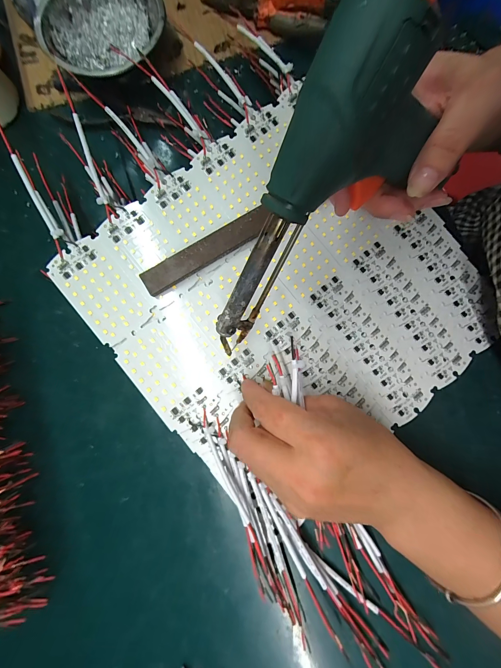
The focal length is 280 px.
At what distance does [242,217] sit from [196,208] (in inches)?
1.73

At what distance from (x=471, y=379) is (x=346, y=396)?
0.118 meters

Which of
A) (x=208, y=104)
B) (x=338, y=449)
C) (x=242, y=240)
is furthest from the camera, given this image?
(x=208, y=104)

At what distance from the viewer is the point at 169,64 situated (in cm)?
30.6

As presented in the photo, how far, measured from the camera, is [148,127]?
0.283m

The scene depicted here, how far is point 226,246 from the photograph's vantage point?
0.225 meters

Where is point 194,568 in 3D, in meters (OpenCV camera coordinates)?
(-0.047, 0.195, 0.243)

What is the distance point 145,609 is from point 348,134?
359 mm

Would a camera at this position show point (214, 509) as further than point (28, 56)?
No

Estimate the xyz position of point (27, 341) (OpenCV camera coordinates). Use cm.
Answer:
(-21.7, 0.6, 27.1)

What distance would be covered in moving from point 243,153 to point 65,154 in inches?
8.22

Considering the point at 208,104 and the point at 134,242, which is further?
the point at 208,104

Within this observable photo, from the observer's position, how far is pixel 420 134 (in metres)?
0.147

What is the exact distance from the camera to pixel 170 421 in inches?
9.09

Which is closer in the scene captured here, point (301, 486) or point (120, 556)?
point (301, 486)

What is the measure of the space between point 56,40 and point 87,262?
25.3cm

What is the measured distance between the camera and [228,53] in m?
0.295

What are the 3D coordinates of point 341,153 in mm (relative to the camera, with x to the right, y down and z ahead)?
(40, -80, 118)

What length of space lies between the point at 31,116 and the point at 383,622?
58.7 cm

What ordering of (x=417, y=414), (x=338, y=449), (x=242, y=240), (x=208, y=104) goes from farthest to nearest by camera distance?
(x=208, y=104)
(x=417, y=414)
(x=242, y=240)
(x=338, y=449)

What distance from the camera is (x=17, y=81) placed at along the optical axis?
0.298 meters

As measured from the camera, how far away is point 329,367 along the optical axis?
0.796 feet

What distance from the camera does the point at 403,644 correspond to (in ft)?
0.746
